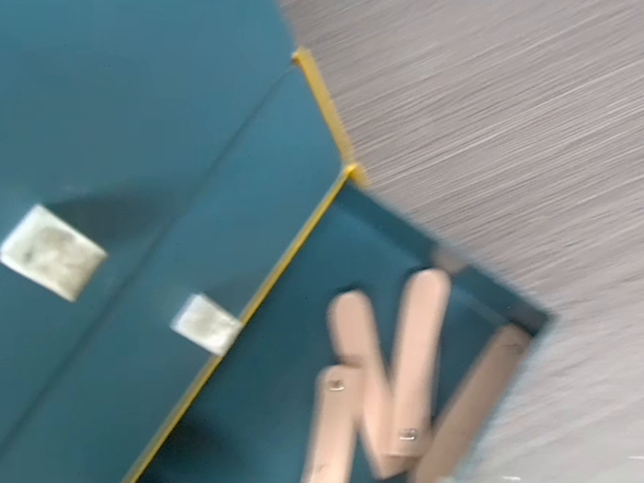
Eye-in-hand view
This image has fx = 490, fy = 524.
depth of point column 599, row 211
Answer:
280 millimetres
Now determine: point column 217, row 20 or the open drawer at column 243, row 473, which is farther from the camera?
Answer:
the open drawer at column 243, row 473
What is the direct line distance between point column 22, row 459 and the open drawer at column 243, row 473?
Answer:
132 millimetres
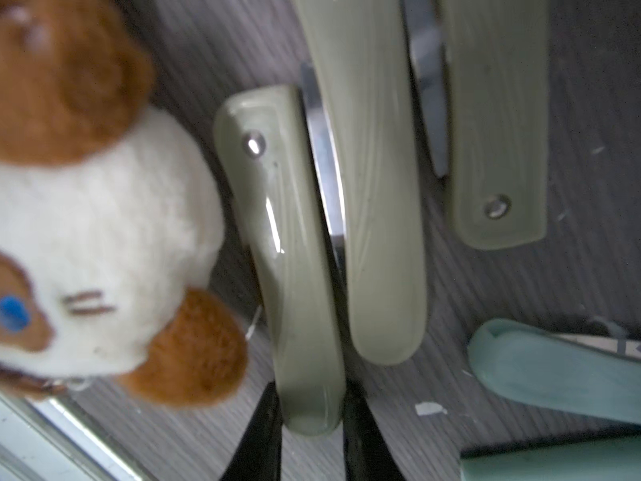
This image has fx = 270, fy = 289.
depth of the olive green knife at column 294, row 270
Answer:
72 millimetres
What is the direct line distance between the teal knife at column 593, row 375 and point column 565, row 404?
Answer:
11 millimetres
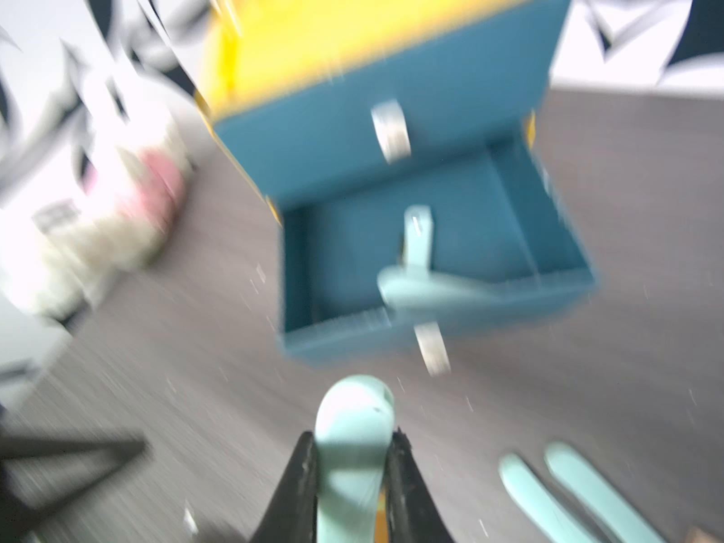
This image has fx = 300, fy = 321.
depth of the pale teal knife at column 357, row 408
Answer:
83 millimetres
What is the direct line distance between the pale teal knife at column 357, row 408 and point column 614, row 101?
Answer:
484 millimetres
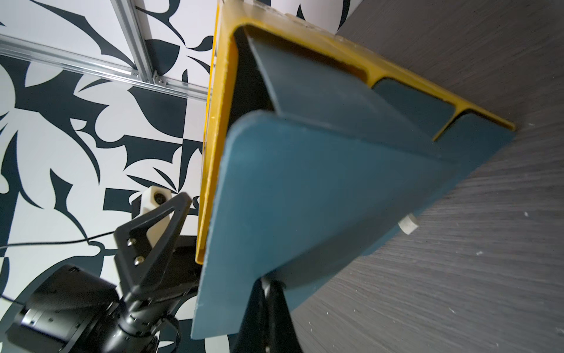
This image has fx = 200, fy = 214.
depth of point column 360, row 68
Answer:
95 millimetres
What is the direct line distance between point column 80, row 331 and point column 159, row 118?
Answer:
544 millimetres
